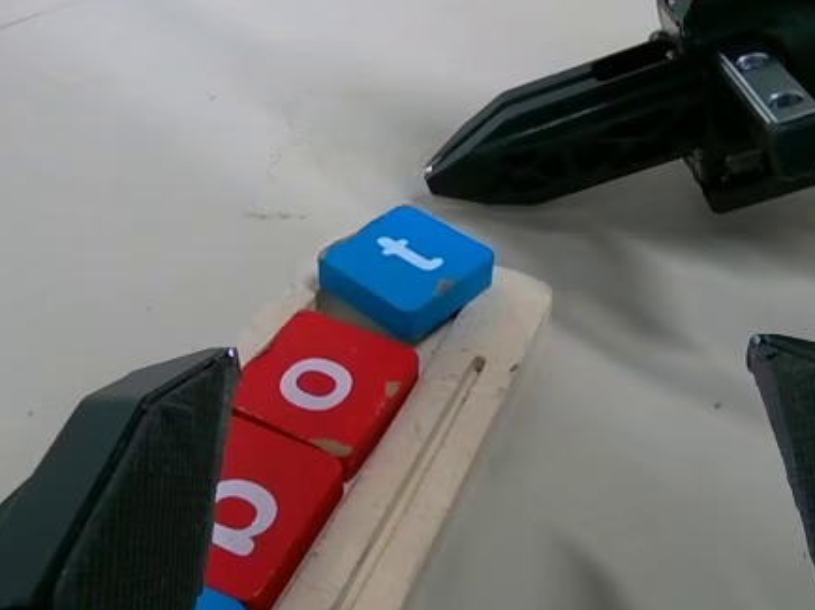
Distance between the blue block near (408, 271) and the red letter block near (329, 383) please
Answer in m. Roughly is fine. approx. 0.04 meters
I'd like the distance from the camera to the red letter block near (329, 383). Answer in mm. approx. 157 millimeters
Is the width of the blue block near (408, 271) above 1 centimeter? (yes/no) yes
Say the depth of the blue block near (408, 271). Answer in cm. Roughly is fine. approx. 18 centimeters
